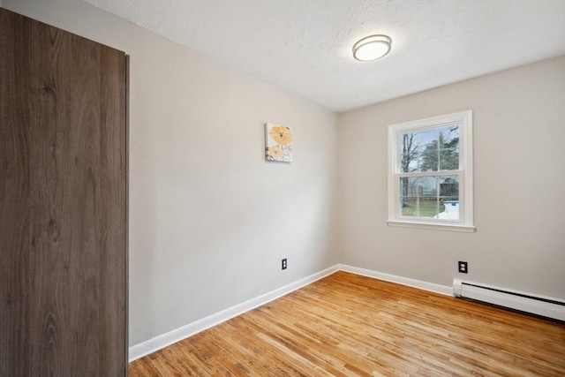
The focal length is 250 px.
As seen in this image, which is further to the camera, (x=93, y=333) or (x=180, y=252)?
(x=180, y=252)

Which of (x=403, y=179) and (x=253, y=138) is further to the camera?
(x=403, y=179)

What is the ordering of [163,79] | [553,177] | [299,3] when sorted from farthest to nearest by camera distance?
[553,177] > [163,79] > [299,3]

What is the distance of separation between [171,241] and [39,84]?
50.6 inches

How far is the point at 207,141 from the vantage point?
7.25 feet

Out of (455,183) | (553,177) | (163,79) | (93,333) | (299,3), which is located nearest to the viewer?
(93,333)

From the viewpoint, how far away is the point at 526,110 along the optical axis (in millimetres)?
2438

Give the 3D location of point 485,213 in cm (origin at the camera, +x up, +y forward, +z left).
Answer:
(-27, 266, -219)

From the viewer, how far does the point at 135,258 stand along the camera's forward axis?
69.7 inches

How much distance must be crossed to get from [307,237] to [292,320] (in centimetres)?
114

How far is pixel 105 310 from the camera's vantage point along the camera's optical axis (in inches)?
46.4

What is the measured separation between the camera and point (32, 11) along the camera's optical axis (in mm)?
1427

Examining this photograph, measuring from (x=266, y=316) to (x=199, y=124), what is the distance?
6.24ft

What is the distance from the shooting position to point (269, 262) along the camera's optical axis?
2748mm

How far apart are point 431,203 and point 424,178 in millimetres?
321

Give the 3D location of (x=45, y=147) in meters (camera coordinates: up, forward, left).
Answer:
(0.17, 1.04, 1.00)

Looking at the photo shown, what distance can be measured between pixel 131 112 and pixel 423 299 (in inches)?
131

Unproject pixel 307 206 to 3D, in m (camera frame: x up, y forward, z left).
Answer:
(-0.24, 3.28, -0.34)

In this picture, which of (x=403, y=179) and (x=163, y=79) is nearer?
(x=163, y=79)

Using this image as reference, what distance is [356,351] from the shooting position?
1829 millimetres

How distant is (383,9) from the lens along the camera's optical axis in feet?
5.40

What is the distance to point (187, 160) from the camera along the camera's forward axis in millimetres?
2080

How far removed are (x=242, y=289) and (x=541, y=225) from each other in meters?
2.97
